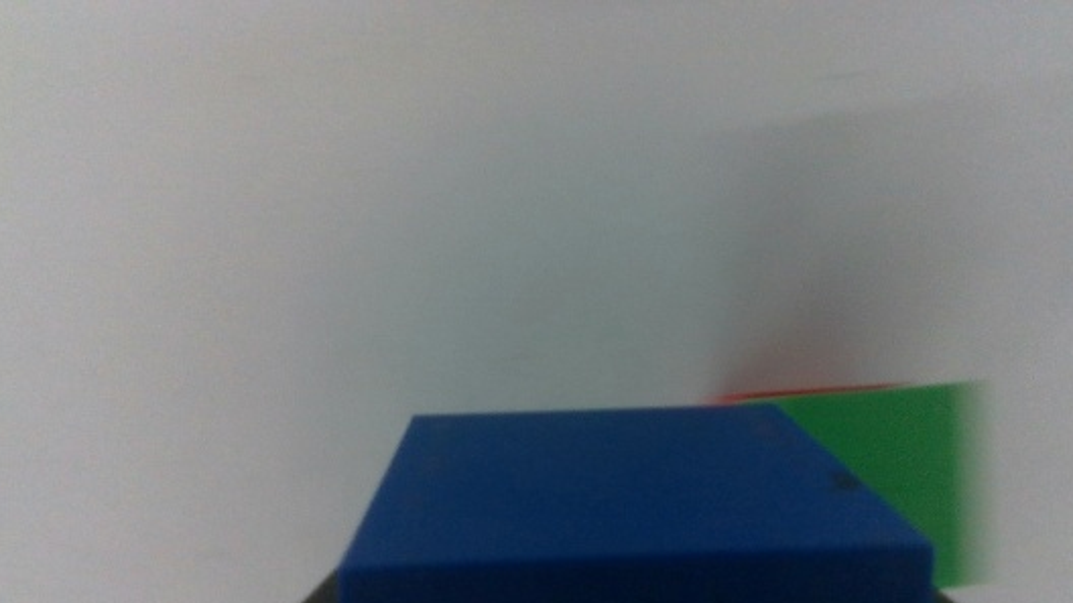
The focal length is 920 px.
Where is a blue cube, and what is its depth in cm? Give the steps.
Pixel: (633, 567)
Edges: (340, 568), (929, 568)
Apparent span = 929 − 340 = 589 px
True span ≈ 6.3 cm
Distance = focal length × true span / apparent span = 920 × 6.3 / 589 = 9.8 cm
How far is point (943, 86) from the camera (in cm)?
33.0
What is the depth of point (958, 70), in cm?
33.1
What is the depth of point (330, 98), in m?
0.324
